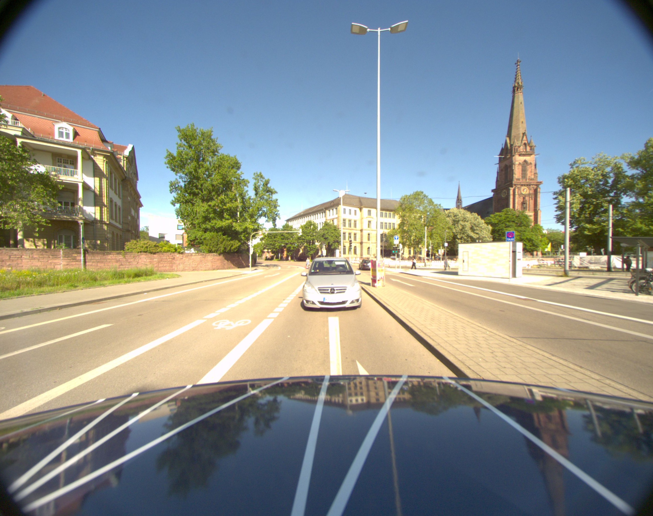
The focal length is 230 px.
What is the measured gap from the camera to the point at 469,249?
19.4 m

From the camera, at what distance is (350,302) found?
6.71 metres

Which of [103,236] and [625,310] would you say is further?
[103,236]

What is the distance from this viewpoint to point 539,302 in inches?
349

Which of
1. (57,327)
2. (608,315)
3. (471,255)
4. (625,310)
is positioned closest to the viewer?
(57,327)

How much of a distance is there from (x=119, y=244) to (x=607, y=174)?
8533cm

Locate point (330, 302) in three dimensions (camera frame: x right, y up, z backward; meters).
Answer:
(0.09, -1.21, -6.65)

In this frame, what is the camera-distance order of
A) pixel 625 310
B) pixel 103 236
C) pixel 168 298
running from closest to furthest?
1. pixel 625 310
2. pixel 168 298
3. pixel 103 236

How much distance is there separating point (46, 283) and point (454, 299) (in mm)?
19328

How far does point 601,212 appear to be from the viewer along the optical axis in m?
39.6

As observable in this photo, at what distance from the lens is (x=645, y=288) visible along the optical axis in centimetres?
961

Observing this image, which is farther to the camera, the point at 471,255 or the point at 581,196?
the point at 581,196

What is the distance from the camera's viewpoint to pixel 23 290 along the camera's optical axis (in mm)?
10625

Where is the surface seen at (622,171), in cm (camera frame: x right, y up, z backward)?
(5113, 1534, -3975)

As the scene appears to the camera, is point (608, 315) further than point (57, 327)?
Yes

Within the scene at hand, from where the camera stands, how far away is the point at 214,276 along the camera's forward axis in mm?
21557

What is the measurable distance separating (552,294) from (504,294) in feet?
6.77

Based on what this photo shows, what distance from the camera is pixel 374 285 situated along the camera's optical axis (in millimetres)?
10839

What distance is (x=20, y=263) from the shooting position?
1794 cm

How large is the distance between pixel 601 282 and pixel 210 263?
36482 millimetres

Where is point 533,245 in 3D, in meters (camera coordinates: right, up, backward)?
(68.01, 4.91, -75.61)

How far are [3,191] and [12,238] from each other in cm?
1716

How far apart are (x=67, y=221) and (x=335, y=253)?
53.3m
